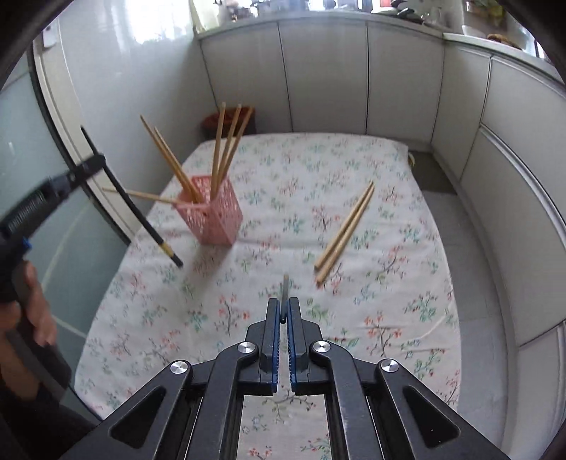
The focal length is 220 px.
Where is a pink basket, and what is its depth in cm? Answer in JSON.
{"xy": [215, 221], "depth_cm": 30.8}
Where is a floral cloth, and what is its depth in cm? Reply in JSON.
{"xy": [386, 300], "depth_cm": 26.4}
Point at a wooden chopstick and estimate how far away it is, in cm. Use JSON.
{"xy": [345, 225], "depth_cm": 34.6}
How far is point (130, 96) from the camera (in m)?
0.432
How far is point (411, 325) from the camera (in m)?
0.235
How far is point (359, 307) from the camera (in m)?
0.265
